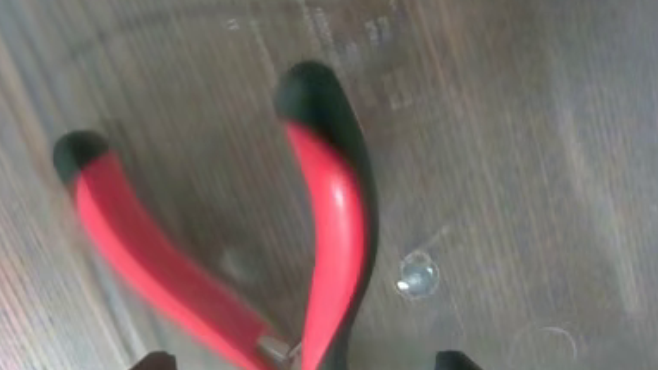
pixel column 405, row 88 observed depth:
5.5 in
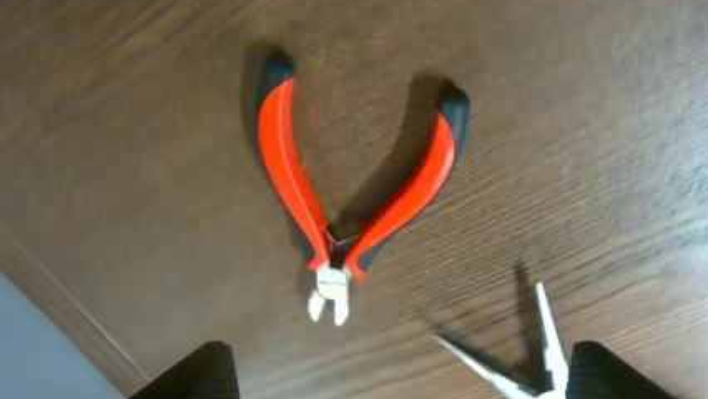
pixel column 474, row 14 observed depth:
6.9 in
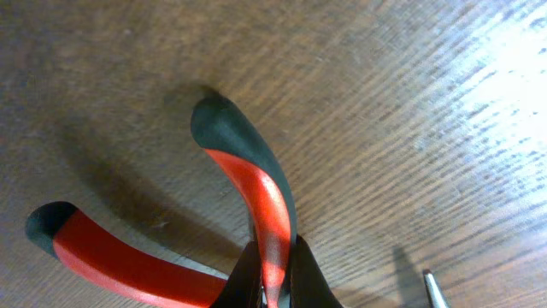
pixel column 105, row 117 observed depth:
3.1 in
